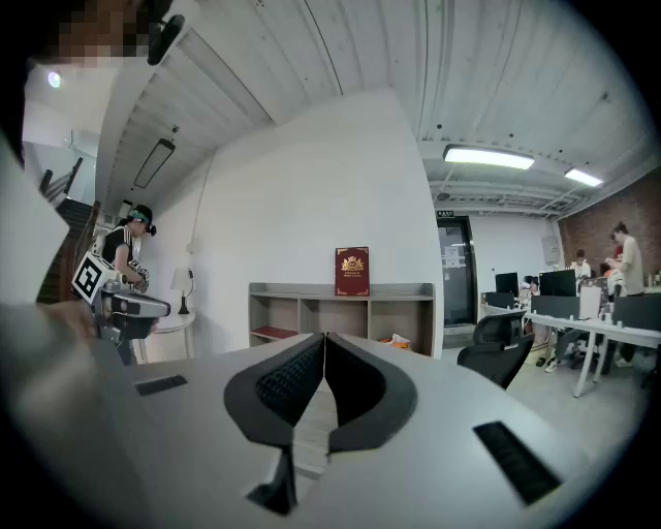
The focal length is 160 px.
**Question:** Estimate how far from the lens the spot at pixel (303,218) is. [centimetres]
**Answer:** Close to 89.1 cm.

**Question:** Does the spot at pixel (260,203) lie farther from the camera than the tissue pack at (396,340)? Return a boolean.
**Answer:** True

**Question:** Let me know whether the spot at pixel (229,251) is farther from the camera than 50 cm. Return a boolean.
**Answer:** True

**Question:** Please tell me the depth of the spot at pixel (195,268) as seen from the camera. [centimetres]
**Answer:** 119.1 cm, roughly.

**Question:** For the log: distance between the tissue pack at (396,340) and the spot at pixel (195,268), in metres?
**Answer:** 1.652 m

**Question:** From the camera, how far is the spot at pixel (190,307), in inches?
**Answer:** I'd say 45.6 in.

